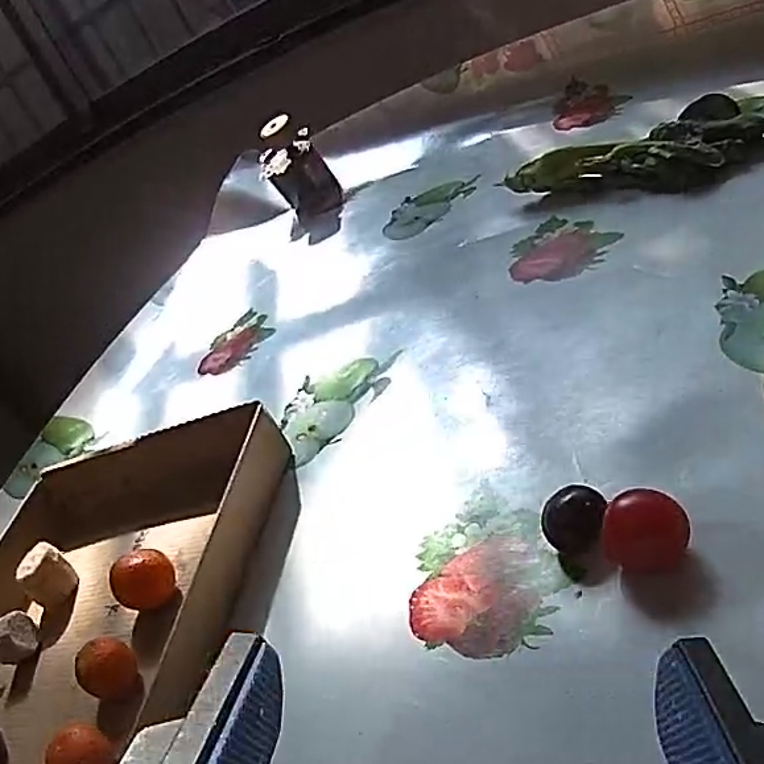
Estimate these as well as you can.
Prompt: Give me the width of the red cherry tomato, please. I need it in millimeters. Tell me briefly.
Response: Best guess: 31 millimeters.

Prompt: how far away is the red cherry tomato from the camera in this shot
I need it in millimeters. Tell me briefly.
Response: The red cherry tomato sits about 277 millimeters away.

